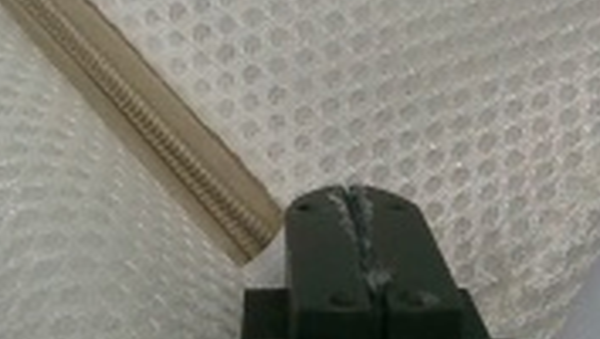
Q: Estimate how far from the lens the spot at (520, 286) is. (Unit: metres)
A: 0.094 metres
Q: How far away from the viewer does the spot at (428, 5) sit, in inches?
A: 5.2 inches
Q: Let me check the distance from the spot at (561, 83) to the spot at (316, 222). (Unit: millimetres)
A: 42 millimetres
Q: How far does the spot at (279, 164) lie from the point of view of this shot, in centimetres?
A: 11.0 centimetres
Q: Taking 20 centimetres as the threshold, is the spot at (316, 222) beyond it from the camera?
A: no
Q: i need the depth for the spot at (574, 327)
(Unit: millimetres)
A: 100 millimetres
